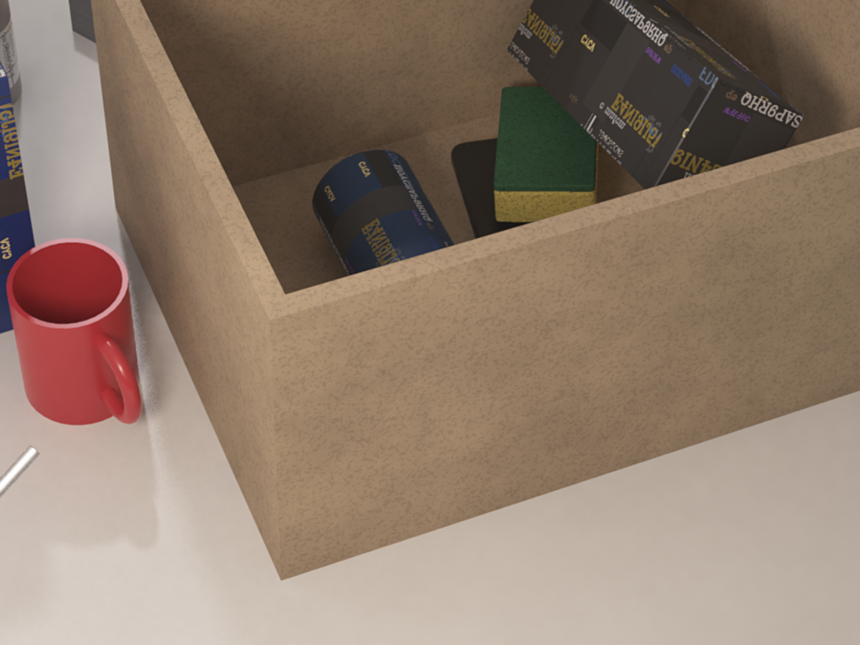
(1) Which is closer to where the photo was taken from, pixel x=259, y=165 or pixel x=758, y=236?
Solution: pixel x=758, y=236
(2) Please report the distance between the lens and the sponge at x=541, y=158.
Solution: 1.35 m
(3) Tell me the distance from the viewpoint to the box at x=651, y=87.
Solution: 1.23 m
(4) Tell me how far it is between the box at x=651, y=87 and the sponge at x=541, y=158.
Solution: 0.14 m
(5) Can you tell how far the mug at x=81, y=353 is from the camera?
Solution: 1.22 m
(6) the depth at pixel x=178, y=250?
Solution: 1.21 m
